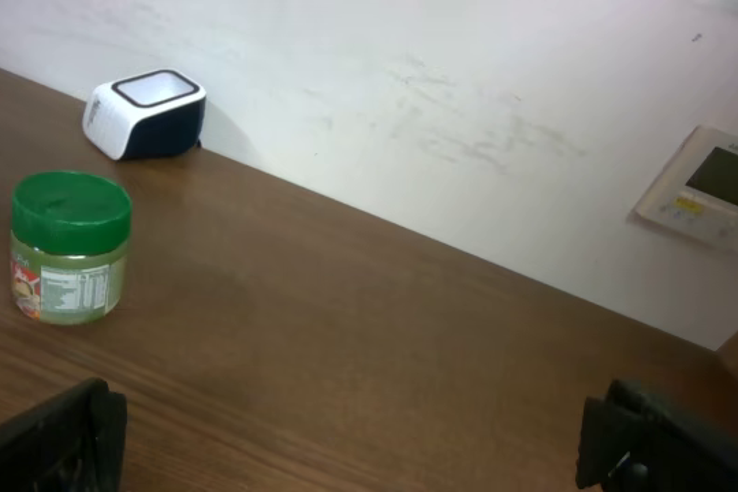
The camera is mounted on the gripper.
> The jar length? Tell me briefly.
Measured end to end, the jar is approximately 99mm.
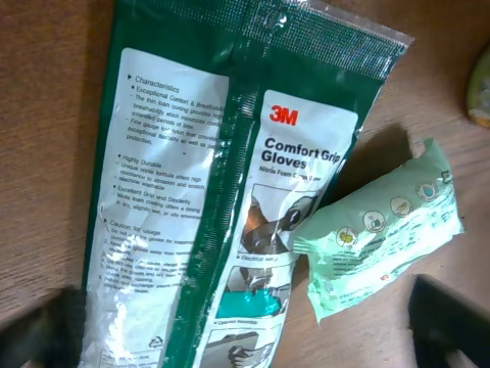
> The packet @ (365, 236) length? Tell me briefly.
Measured end to end, the packet @ (365, 236) is approximately 101mm.
